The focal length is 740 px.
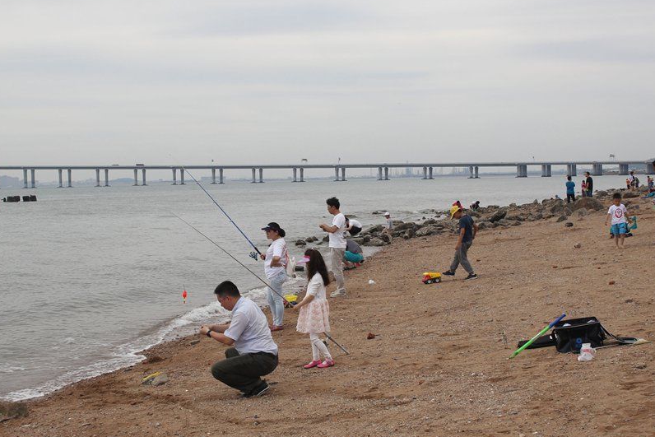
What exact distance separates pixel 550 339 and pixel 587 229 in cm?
1514

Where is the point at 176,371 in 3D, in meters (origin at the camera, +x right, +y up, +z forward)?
(-2.07, -2.10, 10.05)

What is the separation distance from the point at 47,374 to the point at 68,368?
40 centimetres

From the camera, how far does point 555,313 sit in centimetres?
978

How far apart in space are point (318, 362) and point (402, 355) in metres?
1.02

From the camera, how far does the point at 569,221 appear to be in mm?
25218

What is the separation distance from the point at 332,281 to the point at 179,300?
4.01m

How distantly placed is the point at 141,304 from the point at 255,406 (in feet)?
36.9

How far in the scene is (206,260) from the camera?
91.5 ft

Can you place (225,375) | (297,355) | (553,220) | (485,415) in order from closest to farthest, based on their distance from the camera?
(485,415) → (225,375) → (297,355) → (553,220)

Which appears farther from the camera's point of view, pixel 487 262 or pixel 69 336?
pixel 487 262

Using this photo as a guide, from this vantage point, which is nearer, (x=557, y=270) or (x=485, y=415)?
(x=485, y=415)

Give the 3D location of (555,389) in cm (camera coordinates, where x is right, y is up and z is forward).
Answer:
(199, -150, 653)

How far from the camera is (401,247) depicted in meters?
26.0

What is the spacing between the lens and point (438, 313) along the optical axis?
11.4 metres

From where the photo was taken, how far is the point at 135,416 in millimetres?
8098

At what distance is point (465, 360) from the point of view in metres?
8.22

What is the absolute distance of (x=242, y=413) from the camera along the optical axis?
24.6 feet

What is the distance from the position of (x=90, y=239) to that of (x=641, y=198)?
93.8 feet

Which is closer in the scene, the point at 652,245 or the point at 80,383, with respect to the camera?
the point at 80,383

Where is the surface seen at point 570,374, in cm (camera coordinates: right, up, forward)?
(224, -143, 690)

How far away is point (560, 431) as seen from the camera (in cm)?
558

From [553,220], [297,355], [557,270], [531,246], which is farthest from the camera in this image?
[553,220]
